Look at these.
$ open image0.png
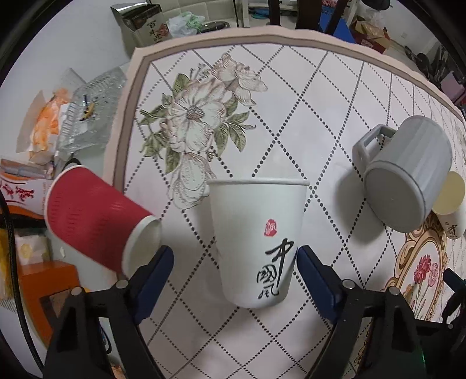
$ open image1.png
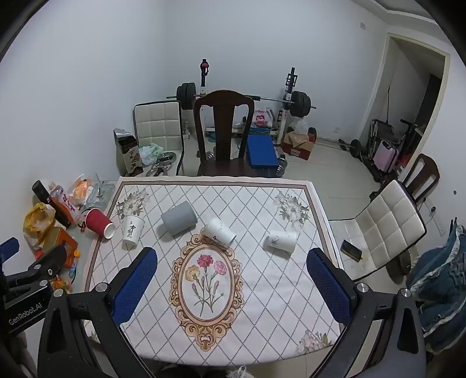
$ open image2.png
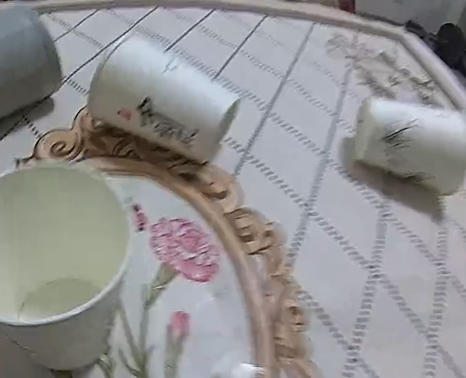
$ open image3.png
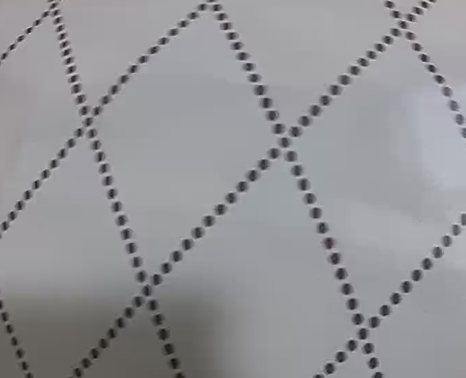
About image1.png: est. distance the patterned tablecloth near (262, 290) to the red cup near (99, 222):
58.8 cm
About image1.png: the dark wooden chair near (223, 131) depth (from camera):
123.5 cm
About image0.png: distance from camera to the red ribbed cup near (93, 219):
11.1 cm
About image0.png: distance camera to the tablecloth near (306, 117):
16.7 cm
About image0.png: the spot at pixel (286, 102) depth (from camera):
17.1 cm
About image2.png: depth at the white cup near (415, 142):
30.9 cm
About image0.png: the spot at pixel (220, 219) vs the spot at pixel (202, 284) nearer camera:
the spot at pixel (220, 219)
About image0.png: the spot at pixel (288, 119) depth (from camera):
16.9 cm
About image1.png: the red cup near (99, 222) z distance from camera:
50.4 cm
